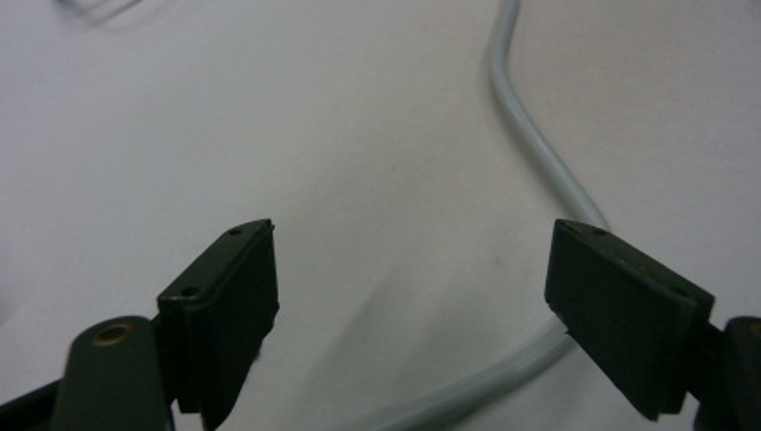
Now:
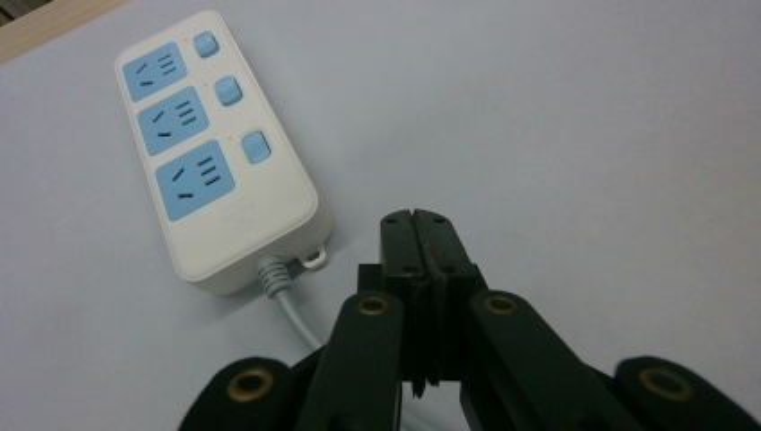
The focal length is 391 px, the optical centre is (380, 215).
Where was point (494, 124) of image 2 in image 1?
[183, 139]
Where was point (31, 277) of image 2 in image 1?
out of view
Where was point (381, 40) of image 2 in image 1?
[72, 91]
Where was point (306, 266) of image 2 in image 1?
out of view
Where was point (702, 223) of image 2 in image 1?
[386, 173]
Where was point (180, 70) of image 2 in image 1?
out of view
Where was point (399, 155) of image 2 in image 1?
[79, 200]
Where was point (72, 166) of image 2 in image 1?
out of view
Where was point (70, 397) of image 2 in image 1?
out of view
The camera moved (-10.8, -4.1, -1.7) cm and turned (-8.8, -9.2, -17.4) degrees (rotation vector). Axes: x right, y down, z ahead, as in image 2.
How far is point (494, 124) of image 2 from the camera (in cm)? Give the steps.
Match in image 1: (183, 139)
Lens distortion: small
Corrected for the turn = (183, 139) rotated by (8.8, 9.2, 17.4) degrees = (287, 35)
Shift in x = 287 - 494 = -207 px
Pixels from centre = 287 - 380 = -93 px
Depth = (focal length · move right - pixels from centre · move ahead) / shift = (391 · (-10.8) - (-93) · (-1.7)) / (-207) = (-4222.8 - 158.1) / (-207) = -4380.9 / (-207) = 21.2 cm
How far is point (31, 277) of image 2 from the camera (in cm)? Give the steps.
Match in image 1: out of view, so can't triangulate
Estimated depth ≈ 21.1 cm
